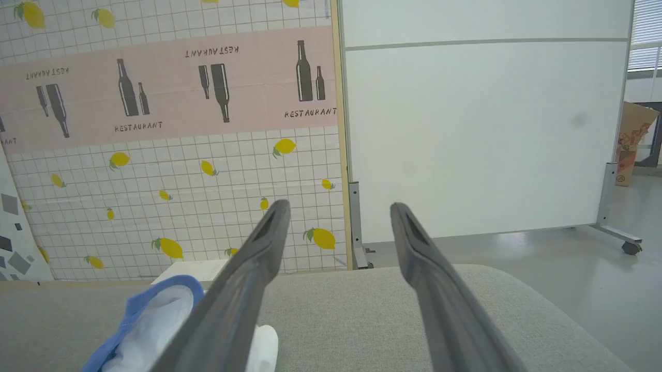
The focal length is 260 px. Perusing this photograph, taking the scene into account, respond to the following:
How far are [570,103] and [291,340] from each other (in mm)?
1333

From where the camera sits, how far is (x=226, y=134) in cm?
85.2

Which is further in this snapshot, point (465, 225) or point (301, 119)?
point (465, 225)

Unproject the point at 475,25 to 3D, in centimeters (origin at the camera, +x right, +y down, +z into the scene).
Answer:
(54.6, -60.0, 92.8)

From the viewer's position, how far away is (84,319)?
1.215 feet

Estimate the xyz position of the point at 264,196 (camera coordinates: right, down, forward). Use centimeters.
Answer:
(-23.3, 4.1, 90.4)

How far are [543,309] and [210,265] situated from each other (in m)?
0.958

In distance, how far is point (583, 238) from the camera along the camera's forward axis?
3.839ft

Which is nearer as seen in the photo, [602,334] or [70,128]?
[602,334]

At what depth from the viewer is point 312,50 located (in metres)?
0.788

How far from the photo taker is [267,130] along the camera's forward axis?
0.849 m

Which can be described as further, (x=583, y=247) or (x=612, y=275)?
(x=583, y=247)

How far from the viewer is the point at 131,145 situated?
0.860 metres

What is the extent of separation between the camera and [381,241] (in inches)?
44.51

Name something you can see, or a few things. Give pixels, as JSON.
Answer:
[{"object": "garment", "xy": [154, 315]}]

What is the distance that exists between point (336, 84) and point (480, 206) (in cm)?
81.0

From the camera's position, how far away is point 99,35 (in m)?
0.767

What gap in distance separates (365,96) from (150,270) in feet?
3.583
